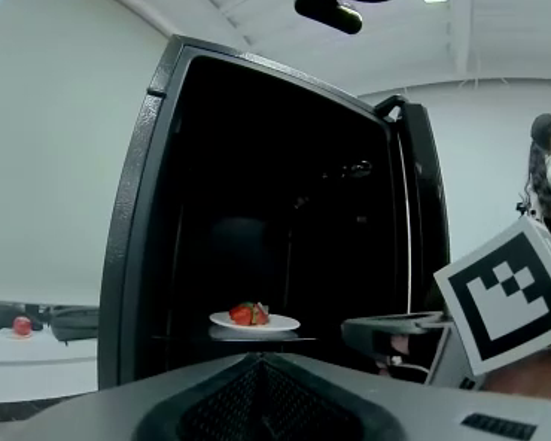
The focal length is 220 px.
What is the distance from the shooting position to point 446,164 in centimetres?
178.0

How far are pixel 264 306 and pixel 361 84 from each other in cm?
273.9

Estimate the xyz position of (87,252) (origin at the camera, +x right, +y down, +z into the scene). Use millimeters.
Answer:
(-966, 141, 928)

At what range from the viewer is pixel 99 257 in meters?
0.98

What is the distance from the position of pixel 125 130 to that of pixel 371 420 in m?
1.62

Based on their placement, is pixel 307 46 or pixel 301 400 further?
pixel 307 46

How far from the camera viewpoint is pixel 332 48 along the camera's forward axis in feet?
6.68

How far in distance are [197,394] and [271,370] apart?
0.04 meters

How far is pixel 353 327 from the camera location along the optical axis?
0.19 m

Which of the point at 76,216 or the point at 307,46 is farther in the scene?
the point at 307,46

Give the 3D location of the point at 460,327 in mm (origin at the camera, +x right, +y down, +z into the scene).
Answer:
(102, 54, 94)

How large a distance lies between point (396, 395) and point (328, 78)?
9.900ft

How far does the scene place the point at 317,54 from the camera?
2137mm

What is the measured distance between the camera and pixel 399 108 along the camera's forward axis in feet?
1.11

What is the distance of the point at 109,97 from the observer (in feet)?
3.62

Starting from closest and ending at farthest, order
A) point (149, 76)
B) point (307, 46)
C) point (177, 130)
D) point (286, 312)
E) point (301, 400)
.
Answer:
1. point (301, 400)
2. point (177, 130)
3. point (286, 312)
4. point (149, 76)
5. point (307, 46)

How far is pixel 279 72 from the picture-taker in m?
0.28

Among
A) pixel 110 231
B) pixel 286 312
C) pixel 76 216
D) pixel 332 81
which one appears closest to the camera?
pixel 110 231

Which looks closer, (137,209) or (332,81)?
(137,209)

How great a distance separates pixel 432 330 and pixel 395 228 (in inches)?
8.30

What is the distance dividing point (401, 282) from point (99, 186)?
1388mm

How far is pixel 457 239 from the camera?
5.166 ft

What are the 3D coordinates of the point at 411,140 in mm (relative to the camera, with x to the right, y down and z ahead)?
(206, -124, 311)
